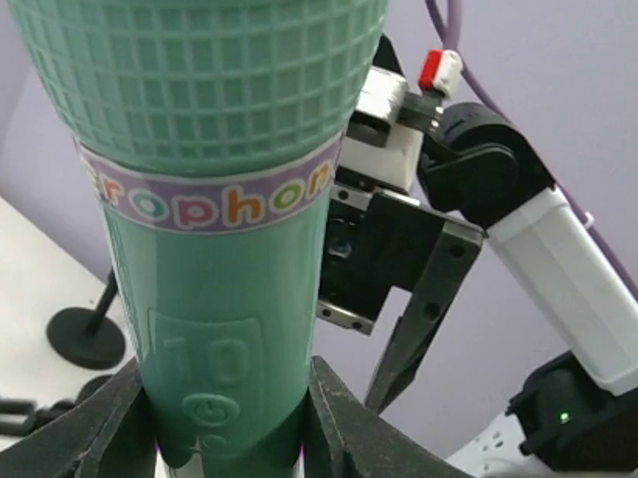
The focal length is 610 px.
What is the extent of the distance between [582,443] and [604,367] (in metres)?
0.061

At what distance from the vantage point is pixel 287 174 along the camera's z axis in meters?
0.069

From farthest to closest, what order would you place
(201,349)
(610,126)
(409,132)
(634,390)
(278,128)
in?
1. (610,126)
2. (634,390)
3. (409,132)
4. (201,349)
5. (278,128)

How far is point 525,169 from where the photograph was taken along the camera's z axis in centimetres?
39.2

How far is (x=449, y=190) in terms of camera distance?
385 mm

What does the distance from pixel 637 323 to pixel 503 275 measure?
1.172 feet

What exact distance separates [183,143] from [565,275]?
1.344 feet

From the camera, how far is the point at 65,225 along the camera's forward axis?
97.3 cm

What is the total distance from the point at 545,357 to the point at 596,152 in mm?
261

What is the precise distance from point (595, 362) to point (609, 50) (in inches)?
15.91

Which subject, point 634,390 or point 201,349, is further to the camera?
point 634,390

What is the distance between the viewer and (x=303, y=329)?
0.098 meters

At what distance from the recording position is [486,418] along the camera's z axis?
2.764ft

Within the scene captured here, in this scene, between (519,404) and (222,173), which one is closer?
(222,173)

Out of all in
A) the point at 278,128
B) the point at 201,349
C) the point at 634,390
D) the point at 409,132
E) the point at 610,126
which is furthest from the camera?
the point at 610,126

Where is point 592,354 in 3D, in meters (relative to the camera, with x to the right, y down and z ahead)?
(0.196, 0.084, 0.452)

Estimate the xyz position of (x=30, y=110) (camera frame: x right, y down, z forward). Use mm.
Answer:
(-463, -206, 951)

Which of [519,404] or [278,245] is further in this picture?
[519,404]

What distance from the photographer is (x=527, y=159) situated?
39.0 centimetres

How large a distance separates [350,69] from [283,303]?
1.36 inches

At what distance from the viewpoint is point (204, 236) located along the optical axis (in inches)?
2.84

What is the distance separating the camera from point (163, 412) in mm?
105

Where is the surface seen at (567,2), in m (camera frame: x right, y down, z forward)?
(0.267, -0.255, 0.709)
